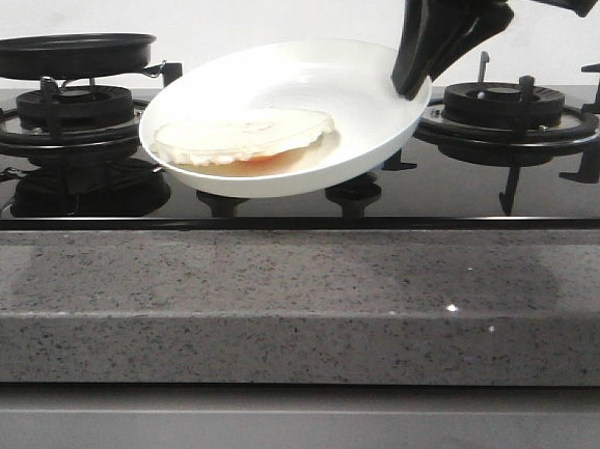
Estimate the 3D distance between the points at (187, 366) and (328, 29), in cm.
63.3
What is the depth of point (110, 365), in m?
0.243
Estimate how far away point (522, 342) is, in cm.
23.4
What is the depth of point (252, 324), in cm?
23.3
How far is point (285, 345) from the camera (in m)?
0.237
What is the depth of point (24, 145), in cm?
45.3
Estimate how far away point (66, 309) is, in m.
0.234
